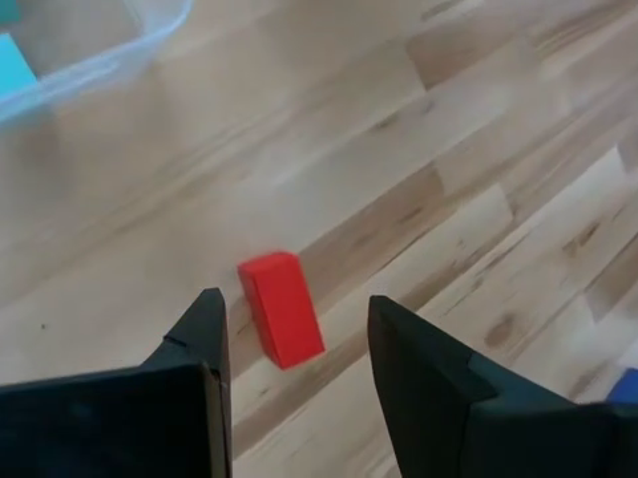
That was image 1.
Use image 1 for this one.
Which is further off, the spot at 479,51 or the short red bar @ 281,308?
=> The spot at 479,51.
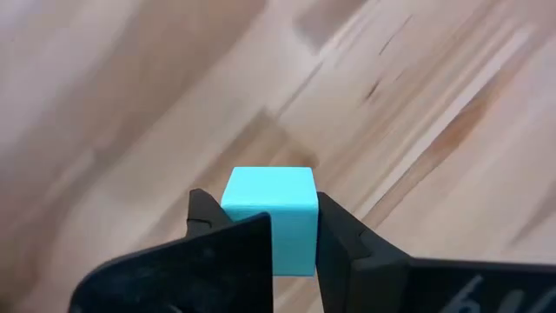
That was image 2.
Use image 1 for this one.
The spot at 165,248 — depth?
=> 23.9 centimeters.
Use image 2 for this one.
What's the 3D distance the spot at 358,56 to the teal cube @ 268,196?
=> 10.3 centimeters.
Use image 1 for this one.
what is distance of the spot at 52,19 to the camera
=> 20.9 centimeters.
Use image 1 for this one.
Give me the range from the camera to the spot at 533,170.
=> 36.3 centimeters.
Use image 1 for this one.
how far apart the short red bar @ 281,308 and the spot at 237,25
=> 16.7 centimeters.
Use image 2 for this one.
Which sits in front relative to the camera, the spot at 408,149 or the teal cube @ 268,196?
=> The teal cube @ 268,196.
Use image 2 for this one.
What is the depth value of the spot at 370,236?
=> 7.2 centimeters.
